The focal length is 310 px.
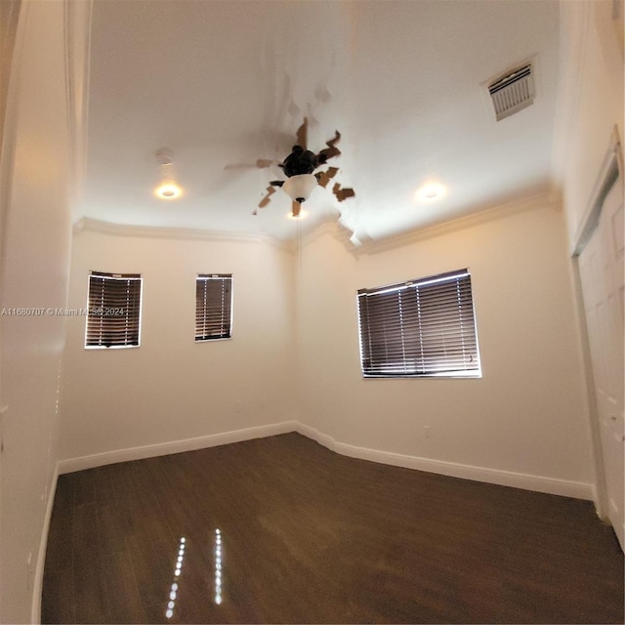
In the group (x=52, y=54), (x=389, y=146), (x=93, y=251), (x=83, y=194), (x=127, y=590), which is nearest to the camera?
(x=52, y=54)

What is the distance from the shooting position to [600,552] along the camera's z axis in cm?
204

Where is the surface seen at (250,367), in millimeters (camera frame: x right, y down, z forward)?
(-957, 851, 4852)

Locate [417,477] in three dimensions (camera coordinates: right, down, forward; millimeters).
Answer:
(1113, 1744, 3334)

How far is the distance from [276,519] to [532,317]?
2.95 metres

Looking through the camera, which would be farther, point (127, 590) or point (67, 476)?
point (67, 476)

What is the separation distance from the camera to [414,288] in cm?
385

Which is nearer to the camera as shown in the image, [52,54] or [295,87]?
[52,54]

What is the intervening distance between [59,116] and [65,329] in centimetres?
268

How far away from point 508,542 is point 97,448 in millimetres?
4295

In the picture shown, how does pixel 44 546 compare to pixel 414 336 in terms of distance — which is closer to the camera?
pixel 44 546

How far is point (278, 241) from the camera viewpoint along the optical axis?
5211 mm

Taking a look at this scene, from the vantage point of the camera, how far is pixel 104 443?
3865mm

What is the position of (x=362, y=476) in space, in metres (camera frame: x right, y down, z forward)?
(0.54, 1.75, 3.36)

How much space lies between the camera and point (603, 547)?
82.2 inches

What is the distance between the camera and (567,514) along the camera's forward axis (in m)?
2.49

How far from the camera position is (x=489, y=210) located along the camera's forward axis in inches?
130

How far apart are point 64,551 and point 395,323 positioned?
3.64m

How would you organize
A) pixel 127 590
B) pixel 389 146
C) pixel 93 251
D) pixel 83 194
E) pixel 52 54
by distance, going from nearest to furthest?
pixel 52 54
pixel 127 590
pixel 389 146
pixel 83 194
pixel 93 251

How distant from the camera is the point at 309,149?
2.59 meters

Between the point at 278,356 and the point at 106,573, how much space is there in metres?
3.32

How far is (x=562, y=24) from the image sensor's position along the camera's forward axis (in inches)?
60.8

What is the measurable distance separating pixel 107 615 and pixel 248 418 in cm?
310
